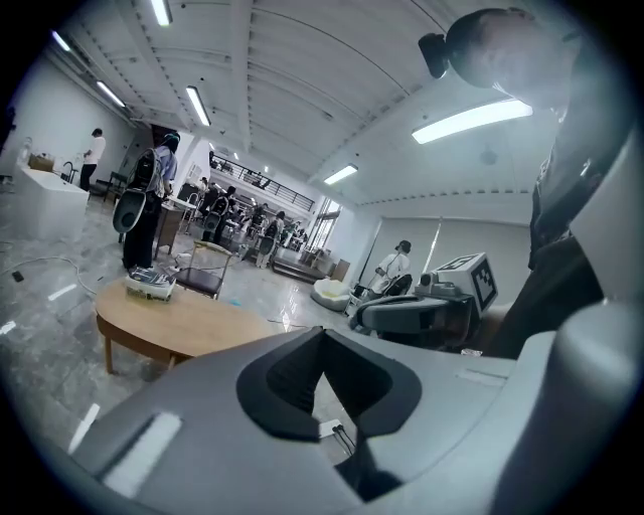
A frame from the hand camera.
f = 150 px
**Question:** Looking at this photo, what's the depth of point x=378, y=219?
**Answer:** 4.152 meters

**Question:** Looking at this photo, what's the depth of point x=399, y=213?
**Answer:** 3.437 meters

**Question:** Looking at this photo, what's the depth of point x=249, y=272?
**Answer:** 3.144 meters

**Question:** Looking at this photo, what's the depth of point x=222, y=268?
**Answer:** 2.645 meters

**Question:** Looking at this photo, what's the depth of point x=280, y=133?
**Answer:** 2.595 meters

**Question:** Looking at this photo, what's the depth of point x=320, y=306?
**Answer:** 2.985 meters

